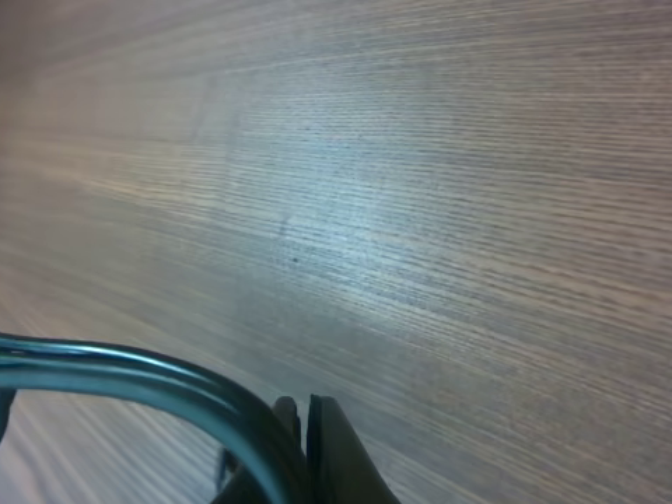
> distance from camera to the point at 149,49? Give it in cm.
36.7
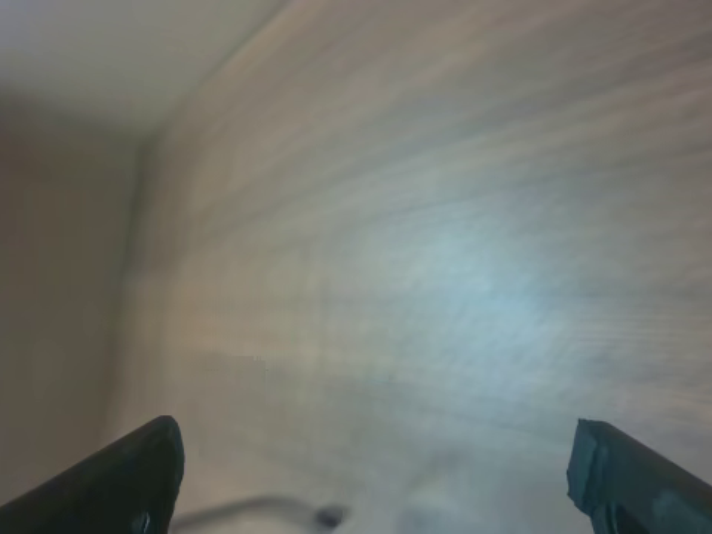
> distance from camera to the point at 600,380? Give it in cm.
20.8
